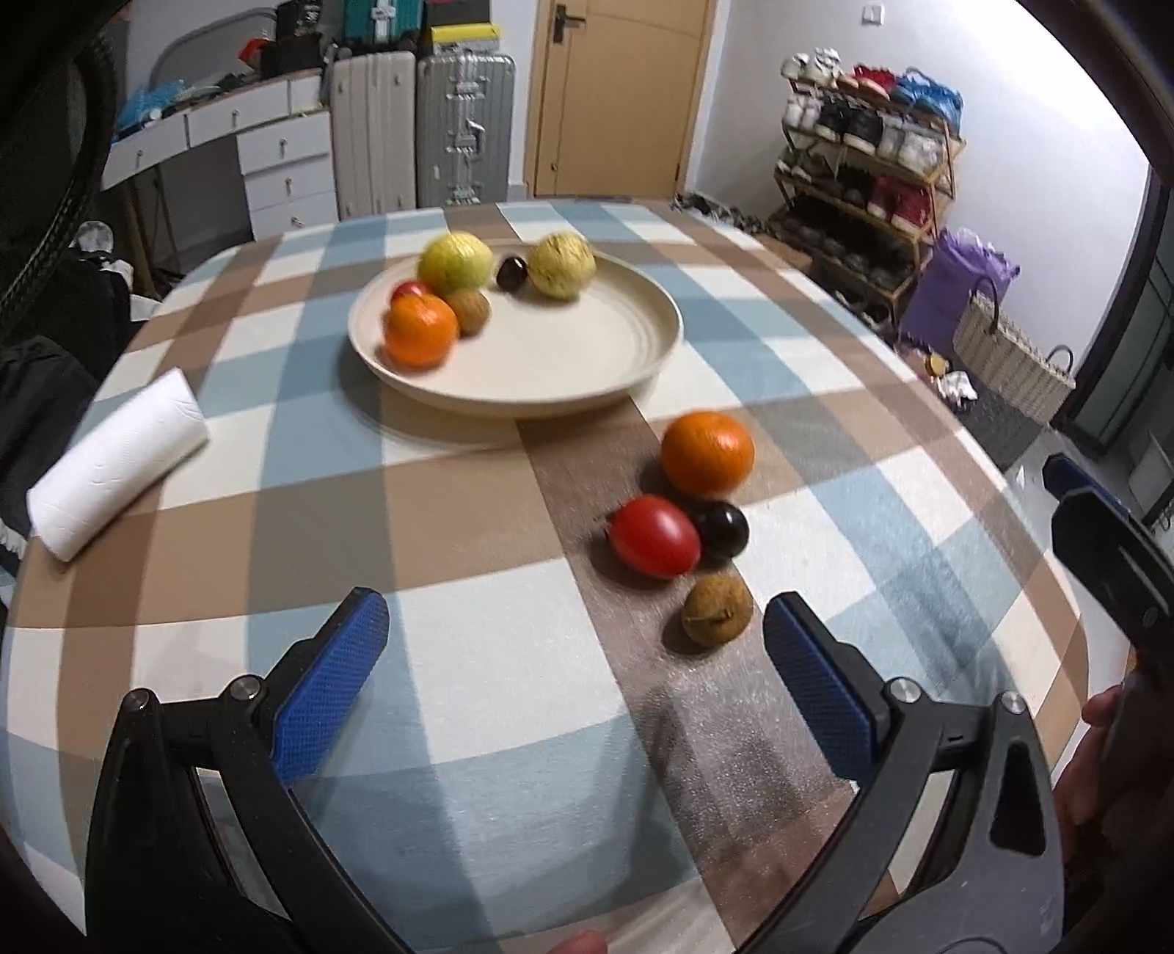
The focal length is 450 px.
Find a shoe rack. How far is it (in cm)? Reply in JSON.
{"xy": [853, 157], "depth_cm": 114.1}
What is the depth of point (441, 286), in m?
0.264
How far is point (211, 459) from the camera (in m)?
0.181
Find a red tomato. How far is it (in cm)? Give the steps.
Location: (654, 538)
Edges: (623, 506), (688, 571)
Size in pixels = √((688 - 623)² + (571 - 506)²) = 92 px
Real size ≈ 3.4 cm
Distance = focal length × real size / size in pixels = 450 × 3.4 / 92 = 16.6 cm
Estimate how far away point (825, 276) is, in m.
1.410
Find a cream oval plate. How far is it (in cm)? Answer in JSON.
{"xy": [544, 359], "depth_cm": 25.5}
